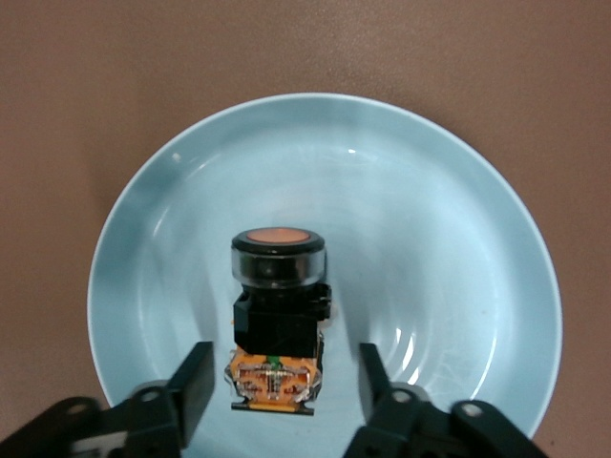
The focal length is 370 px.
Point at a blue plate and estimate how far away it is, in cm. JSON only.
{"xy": [442, 279], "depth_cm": 15.1}
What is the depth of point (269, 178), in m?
0.152
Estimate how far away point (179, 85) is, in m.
0.155
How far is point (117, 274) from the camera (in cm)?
15.7
